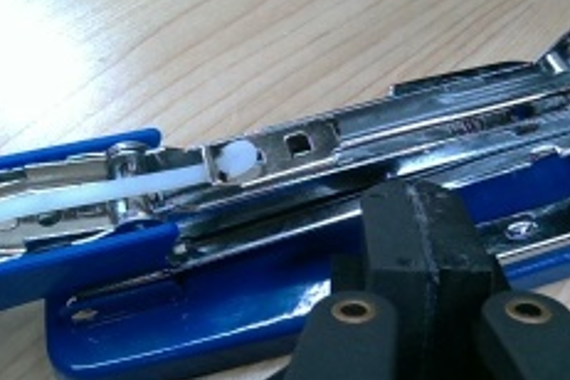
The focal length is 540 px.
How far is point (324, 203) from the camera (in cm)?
10.6
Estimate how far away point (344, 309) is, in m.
0.064
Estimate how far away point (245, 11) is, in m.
0.177
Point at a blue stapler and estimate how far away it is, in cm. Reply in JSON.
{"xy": [169, 243], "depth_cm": 9.2}
